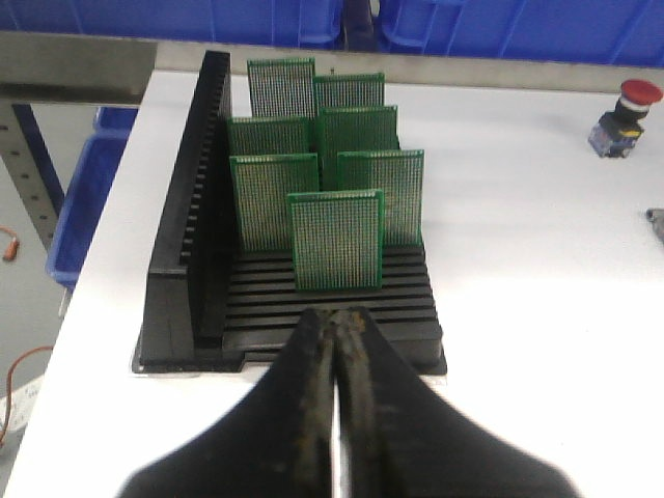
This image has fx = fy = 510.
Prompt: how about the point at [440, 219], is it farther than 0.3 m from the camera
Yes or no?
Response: Yes.

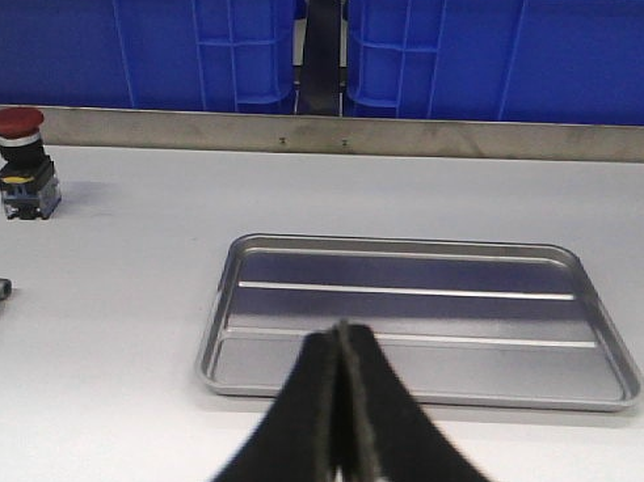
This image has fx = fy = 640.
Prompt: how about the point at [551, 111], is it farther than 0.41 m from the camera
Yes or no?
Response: Yes.

